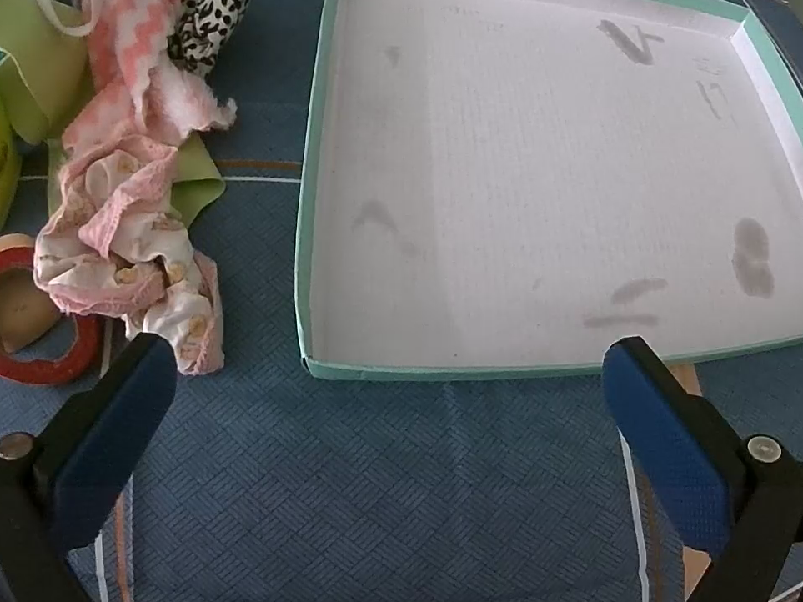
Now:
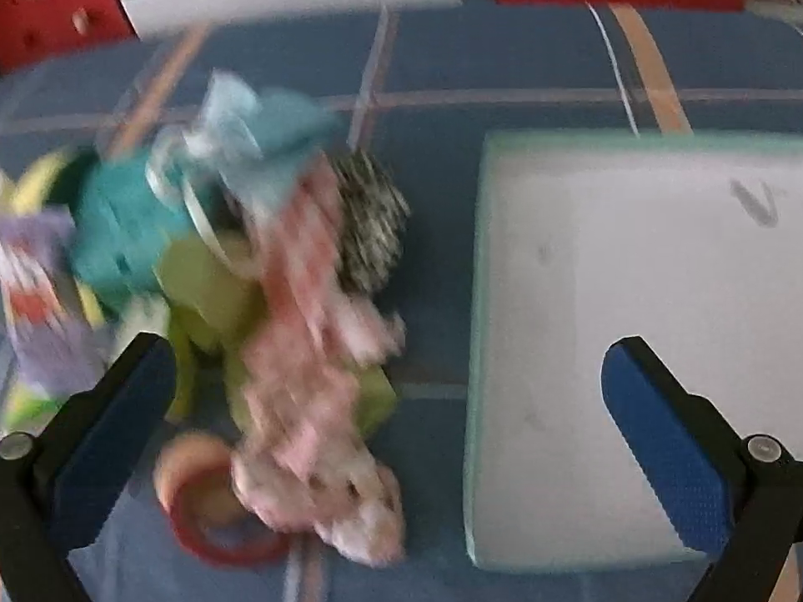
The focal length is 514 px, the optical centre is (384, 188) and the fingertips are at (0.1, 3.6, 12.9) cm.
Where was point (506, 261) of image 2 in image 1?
[352, 57]
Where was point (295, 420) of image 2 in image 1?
[107, 196]
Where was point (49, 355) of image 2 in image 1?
out of view
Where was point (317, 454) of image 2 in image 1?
[123, 223]
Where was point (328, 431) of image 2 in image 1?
[139, 203]
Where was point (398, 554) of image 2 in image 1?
[214, 356]
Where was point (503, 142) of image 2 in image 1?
out of view
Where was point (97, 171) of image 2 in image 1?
out of view
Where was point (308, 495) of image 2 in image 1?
[111, 275]
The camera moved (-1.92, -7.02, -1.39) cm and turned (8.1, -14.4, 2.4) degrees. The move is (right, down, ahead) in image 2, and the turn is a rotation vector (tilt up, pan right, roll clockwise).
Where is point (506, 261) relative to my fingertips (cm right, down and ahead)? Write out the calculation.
Match in image 1: (352, 57)
Lens distortion: small
Without the rotation = (352, 57) rotated by (-8.1, 14.4, -2.4) degrees = (478, 130)
Shift in y = 130 - 261 = -131 px
Pixels from centre = 130 - 188 = -58 px
Depth = (focal length × move down - pixels from centre × move ahead) / shift = (514 × (-7.02) - (-58) × (-1.39)) / (-131) = (-3608.28 - 80.62) / (-131) = -3688.9 / (-131) = 28.2 cm
Right of the camera ≈ 6.9 cm
Down from the camera ≈ 4.1 cm
From the fingertips = (right, down, depth) - fingertips = (6.9, 4.1, 28.2) - (0.1, 3.6, 12.9) = (6.8, 0.5, 15.3) cm
Between the fingers? no
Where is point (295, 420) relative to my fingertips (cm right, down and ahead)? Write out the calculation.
Match in image 1: (107, 196)
Lens distortion: too large to triangulate
Estimated depth ≈ 20.7 cm
Right of the camera ≈ -3.9 cm
Down from the camera ≈ 10.2 cm
From the fingertips = (right, down, depth) - fingertips = (-3.9, 10.2, 20.7) - (0.1, 3.6, 12.9) = (-4.0, 6.6, 7.8) cm
Between the fingers? no
